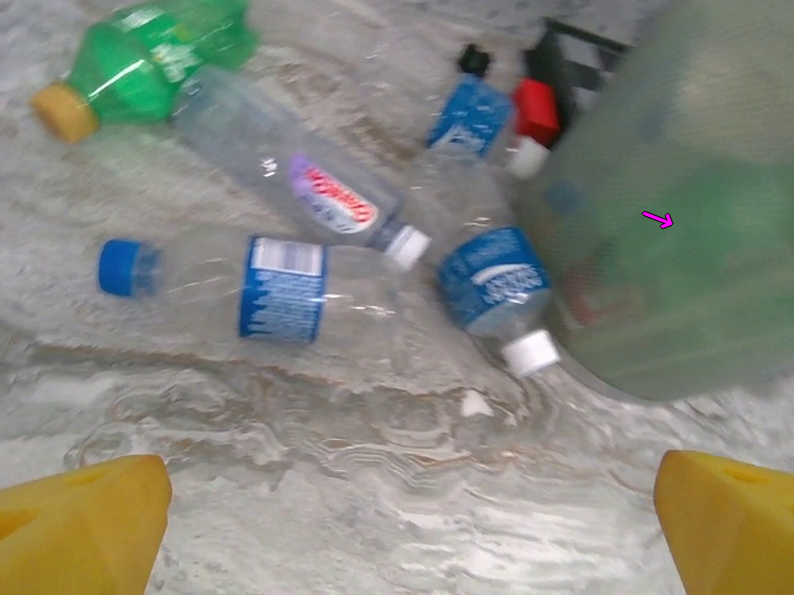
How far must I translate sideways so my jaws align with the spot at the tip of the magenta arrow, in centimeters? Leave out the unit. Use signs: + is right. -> 13.1
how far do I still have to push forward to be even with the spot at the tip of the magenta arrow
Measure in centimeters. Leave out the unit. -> 16.9
